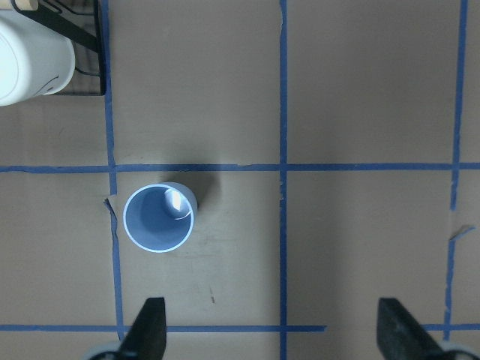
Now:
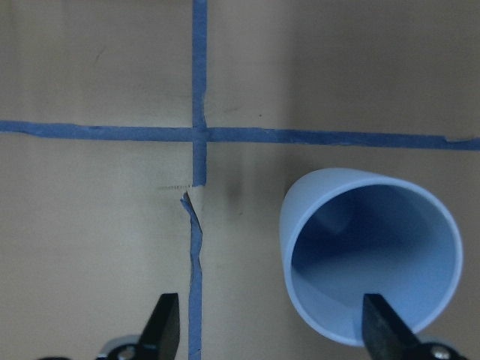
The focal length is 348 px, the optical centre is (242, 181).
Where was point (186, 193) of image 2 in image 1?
[107, 198]
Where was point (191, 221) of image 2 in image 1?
[110, 213]
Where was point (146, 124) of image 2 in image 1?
[85, 164]
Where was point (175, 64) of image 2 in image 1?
[97, 135]
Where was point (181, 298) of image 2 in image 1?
[107, 255]
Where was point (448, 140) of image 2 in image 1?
[238, 166]
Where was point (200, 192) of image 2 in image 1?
[114, 198]
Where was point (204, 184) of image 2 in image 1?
[116, 194]
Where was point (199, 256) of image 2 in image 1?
[116, 231]
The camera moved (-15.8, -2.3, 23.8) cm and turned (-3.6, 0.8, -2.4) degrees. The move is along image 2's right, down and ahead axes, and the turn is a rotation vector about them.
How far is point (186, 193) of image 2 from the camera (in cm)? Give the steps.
Same point in image 1: (107, 198)
Lens distortion: small
With the camera's turn undone = (107, 198) rotated by (3.6, -0.8, 2.4) degrees = (101, 170)
Disparity in x = 101 - 186 = -85 px
Pixels from centre = 101 - 242 = -141 px
Depth = (focal length * move right - pixels from centre * move ahead) / disparity = (348 * (-15.8) - (-141) * 23.8) / (-85) = (-5498.4 - (-3355.8)) / (-85) = -2142.6 / (-85) = 25.2 cm
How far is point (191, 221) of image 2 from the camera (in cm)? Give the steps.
Same point in image 1: (110, 213)
Lens distortion: small
With the camera's turn undone = (110, 213) rotated by (3.6, -0.8, 2.4) degrees = (104, 186)
Disparity in x = 104 - 191 = -87 px
Pixels from centre = 104 - 242 = -138 px
Depth = (focal length * move right - pixels from centre * move ahead) / disparity = (348 * (-15.8) - (-138) * 23.8) / (-87) = (-5498.4 - (-3284.4)) / (-87) = -2214 / (-87) = 25.4 cm
